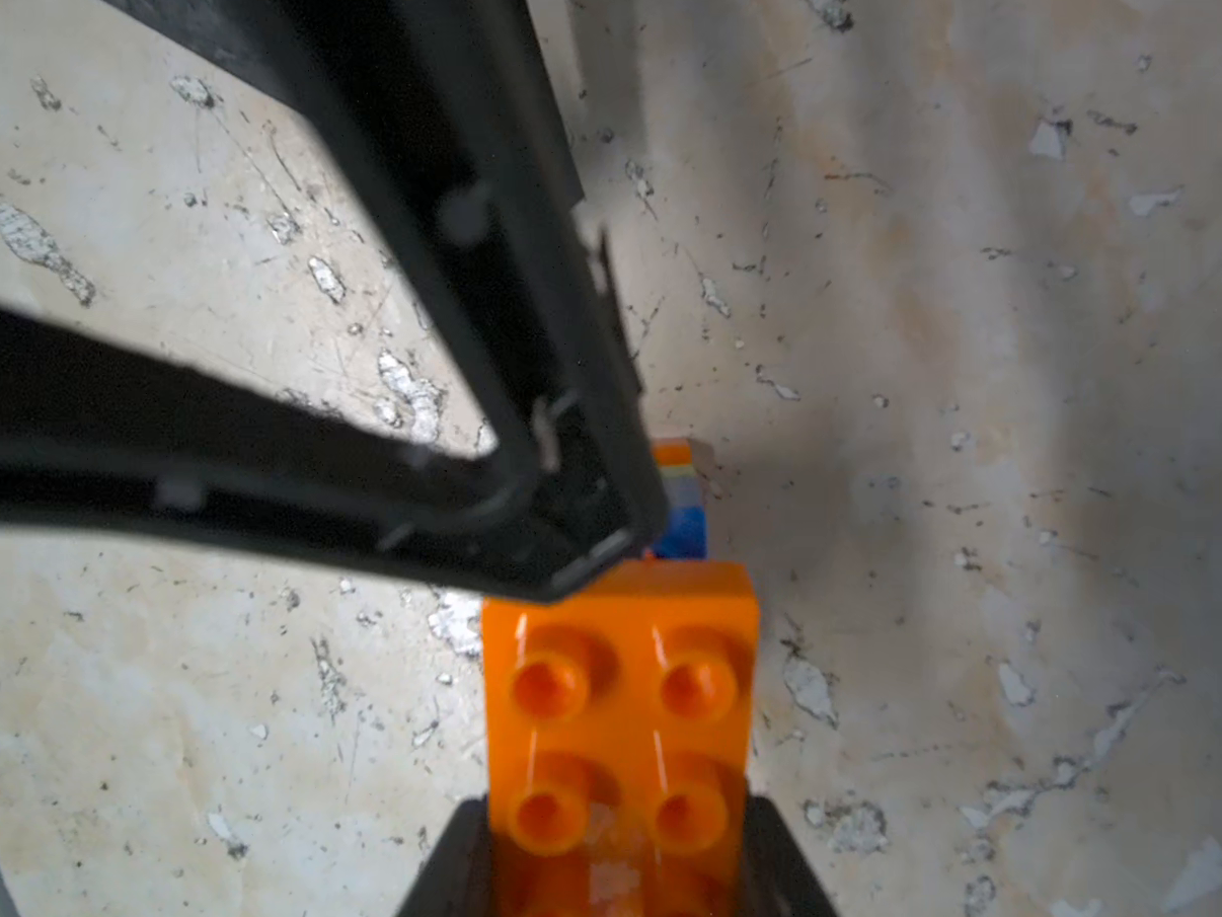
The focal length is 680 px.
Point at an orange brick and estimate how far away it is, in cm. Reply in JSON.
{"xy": [621, 672], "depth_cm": 7.7}
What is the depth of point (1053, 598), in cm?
15.2
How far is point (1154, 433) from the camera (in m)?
0.14
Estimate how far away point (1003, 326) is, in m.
0.14
